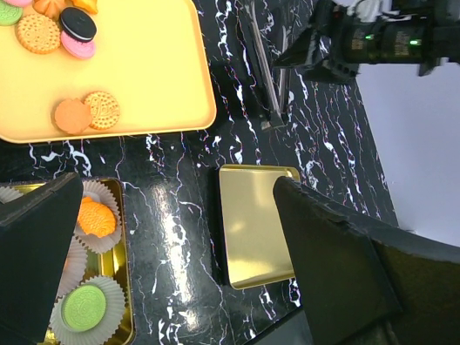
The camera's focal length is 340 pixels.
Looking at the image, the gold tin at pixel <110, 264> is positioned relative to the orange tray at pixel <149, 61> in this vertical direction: down.
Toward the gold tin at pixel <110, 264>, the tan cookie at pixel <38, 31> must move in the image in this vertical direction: down.
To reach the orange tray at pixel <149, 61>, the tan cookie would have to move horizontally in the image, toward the right.
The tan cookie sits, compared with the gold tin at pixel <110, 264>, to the left in the photo.
